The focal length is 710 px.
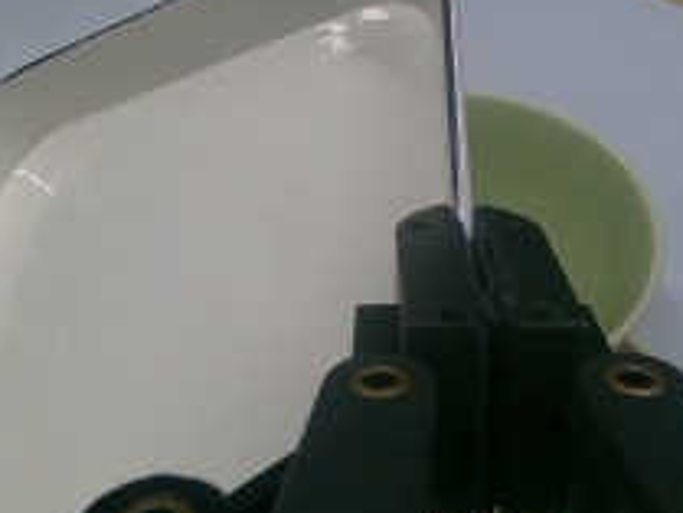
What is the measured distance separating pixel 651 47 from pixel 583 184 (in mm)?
199

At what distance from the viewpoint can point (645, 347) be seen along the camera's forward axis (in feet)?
0.790

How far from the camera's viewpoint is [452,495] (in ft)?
0.264

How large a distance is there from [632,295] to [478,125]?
8.5 cm

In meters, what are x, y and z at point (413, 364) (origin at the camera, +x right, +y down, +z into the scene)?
(0.008, 0.011, 0.073)

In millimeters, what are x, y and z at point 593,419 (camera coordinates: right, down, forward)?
(23, 15, 65)

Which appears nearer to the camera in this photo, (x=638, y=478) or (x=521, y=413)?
(x=638, y=478)

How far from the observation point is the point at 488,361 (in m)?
0.080

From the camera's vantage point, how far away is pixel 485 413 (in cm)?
8.0

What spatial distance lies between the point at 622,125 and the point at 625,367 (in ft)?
0.933

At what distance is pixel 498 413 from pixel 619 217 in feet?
0.472

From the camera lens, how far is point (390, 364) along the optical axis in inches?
2.90

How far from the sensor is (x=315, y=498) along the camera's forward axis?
57 mm

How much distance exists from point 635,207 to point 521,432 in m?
0.140

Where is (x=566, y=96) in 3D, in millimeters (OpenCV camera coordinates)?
(113, -80, 344)

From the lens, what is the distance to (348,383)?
0.233ft

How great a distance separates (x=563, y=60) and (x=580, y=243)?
17.9cm

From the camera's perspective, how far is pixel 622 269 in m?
0.197

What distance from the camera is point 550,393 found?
0.076 m
